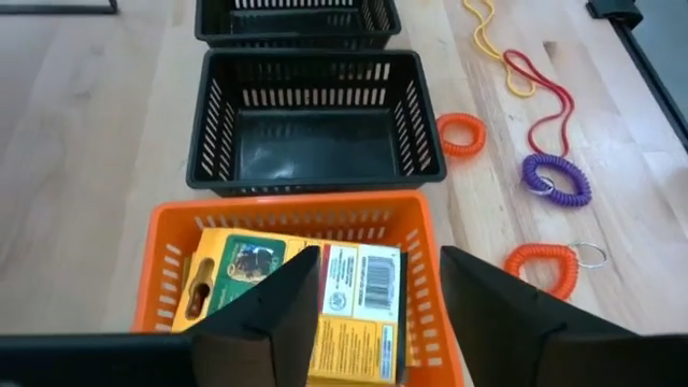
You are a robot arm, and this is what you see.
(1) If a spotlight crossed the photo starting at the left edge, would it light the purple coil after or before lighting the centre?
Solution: after
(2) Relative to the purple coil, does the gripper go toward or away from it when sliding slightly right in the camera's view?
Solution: toward
